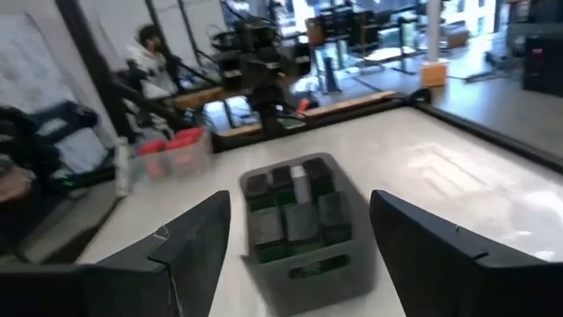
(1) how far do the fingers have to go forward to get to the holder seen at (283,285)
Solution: The holder seen at (283,285): 11.1 cm.
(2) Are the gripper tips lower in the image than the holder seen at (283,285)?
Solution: No.
